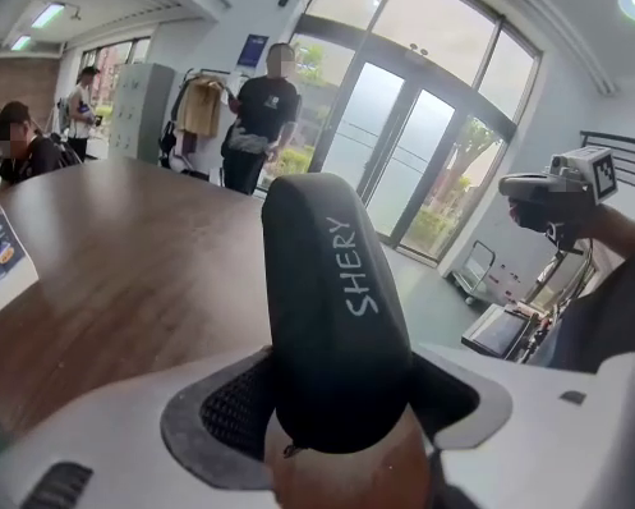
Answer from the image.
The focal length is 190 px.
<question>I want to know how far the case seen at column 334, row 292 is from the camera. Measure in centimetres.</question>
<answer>roughly 7.6 centimetres</answer>
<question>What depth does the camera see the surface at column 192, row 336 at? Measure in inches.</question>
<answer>roughly 8.7 inches</answer>
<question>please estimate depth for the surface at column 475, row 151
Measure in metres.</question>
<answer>roughly 2.115 metres</answer>
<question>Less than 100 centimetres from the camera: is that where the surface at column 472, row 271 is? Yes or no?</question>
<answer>no</answer>
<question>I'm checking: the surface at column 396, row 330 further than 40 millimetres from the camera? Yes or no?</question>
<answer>yes</answer>
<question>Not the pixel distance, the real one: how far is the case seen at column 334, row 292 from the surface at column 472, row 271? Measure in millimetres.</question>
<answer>roughly 3249 millimetres</answer>
